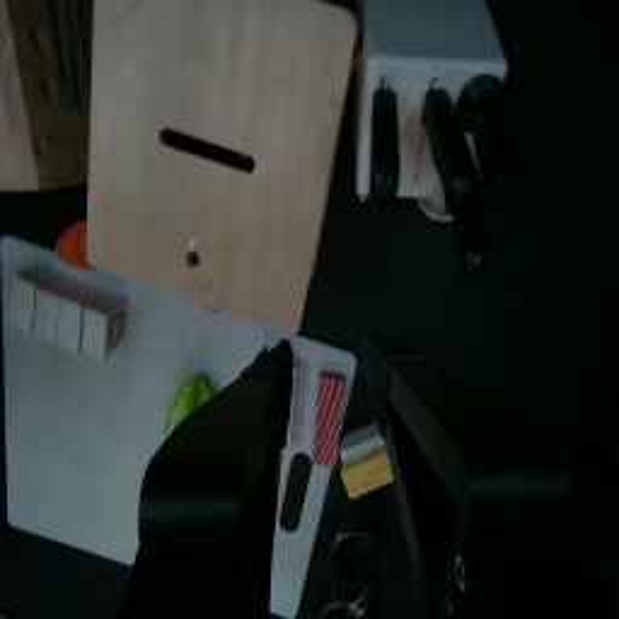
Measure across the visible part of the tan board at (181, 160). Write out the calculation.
True size ≈ 14.3 cm
Edge pixels: (89, 157), (329, 166)
Apparent size = √((329 - 89)² + (166 - 157)²) = 240 px
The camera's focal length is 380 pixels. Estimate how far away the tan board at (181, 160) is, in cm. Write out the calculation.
Depth = focal length × true size / apparent size = 380 × 14.3 / 240 = 22.6 cm
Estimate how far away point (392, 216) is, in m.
0.33
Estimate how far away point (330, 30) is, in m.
0.20
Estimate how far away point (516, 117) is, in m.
0.30
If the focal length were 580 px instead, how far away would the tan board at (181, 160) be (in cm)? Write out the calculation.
Depth = focal length × true size / apparent size = 580 × 14.3 / 240 = 34.6 cm
